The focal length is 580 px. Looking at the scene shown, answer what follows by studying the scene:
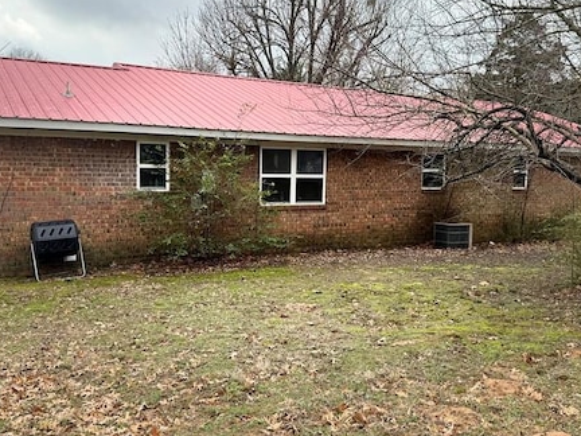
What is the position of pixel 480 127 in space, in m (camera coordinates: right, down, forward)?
(2.55, -1.22, 7.62)

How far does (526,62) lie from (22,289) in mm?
7776

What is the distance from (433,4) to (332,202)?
17.3ft

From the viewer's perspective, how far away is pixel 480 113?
738 cm

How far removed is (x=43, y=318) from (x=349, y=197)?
7094 mm

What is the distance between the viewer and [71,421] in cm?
414

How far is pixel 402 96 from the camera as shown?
7.81 meters

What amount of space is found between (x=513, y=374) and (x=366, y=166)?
8.13 meters

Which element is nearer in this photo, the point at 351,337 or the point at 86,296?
the point at 351,337

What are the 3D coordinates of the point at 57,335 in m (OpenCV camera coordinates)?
(-2.47, 1.24, 6.23)

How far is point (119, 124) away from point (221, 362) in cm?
568

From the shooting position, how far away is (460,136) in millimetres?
7836

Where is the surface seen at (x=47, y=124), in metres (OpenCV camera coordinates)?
(-3.80, -1.47, 9.10)

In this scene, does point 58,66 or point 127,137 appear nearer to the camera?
point 127,137

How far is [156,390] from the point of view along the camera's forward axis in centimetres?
465

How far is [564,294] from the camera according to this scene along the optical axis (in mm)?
7947

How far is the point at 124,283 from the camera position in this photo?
8.99 meters

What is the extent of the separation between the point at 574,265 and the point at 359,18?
1732cm

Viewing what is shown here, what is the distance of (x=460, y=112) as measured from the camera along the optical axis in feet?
25.0

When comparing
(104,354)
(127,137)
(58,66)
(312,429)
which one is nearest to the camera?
(312,429)

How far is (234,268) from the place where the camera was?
10330 mm

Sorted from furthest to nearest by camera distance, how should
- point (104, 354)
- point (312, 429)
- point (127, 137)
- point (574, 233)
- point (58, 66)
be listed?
point (58, 66) → point (127, 137) → point (574, 233) → point (104, 354) → point (312, 429)

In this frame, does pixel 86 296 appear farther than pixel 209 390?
Yes
